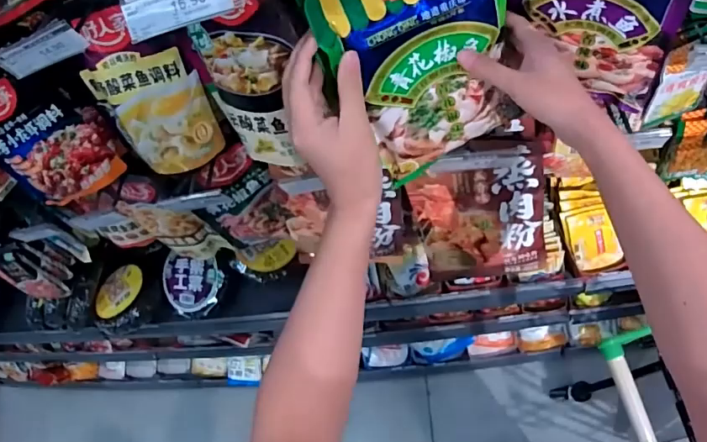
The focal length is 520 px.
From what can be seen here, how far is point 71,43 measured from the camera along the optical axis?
0.41m

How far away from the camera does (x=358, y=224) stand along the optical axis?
450mm

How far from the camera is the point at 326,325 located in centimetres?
45.4

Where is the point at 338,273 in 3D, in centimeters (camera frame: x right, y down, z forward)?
(-1.3, 4.6, 45.5)

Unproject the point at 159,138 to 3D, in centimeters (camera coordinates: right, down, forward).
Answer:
(-25.6, -10.5, 63.4)

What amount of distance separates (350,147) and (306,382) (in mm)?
206

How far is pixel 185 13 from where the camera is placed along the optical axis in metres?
0.36

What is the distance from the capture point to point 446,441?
1677 mm

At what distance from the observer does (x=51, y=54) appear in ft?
1.35

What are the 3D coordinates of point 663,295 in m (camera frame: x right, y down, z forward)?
(0.225, 0.055, 0.328)

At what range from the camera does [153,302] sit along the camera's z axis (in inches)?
50.44

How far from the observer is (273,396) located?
447 mm

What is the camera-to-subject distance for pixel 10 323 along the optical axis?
1595 millimetres
